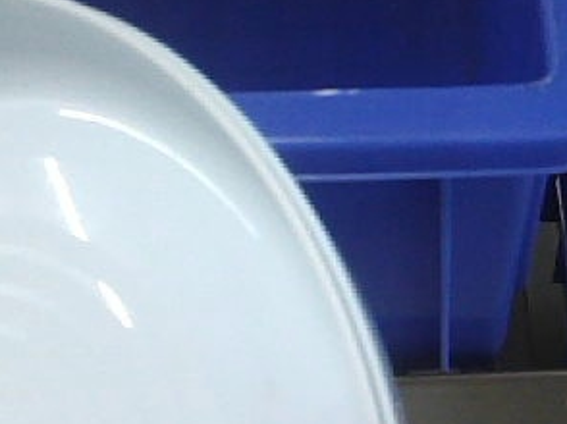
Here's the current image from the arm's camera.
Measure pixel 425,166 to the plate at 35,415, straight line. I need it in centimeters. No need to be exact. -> 12 centimeters
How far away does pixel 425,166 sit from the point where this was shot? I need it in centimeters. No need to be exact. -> 23 centimeters
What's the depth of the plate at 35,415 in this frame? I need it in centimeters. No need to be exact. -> 15 centimeters
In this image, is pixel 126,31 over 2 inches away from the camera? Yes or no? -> yes
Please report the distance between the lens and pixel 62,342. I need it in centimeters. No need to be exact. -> 15 centimeters
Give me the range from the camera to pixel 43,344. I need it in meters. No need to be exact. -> 0.15 meters
